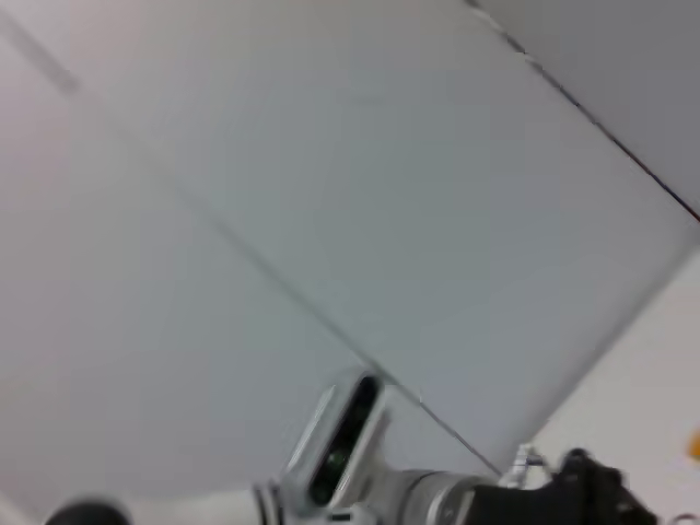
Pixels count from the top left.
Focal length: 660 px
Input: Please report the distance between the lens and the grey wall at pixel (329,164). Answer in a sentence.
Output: The scene depth at the grey wall at pixel (329,164) is 0.829 m.
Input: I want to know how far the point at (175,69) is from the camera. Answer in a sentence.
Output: The scene depth at the point at (175,69) is 0.813 m.
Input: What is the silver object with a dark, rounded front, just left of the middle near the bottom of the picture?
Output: A camera-like device
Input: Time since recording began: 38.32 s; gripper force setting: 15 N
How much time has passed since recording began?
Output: 38.32 s
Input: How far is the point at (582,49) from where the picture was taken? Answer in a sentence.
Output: The range from the camera to the point at (582,49) is 0.761 m.
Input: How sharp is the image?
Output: The image is rather soft and blurry.
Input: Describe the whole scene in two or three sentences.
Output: Part of a white and silver robot arm, with a camera-like device and a black part attached, shows along the bottom of the view. Behind it are large, plain, pale grey panels with thin seams running diagonally. A lighter surface with a small bit of orange is at the right edge.
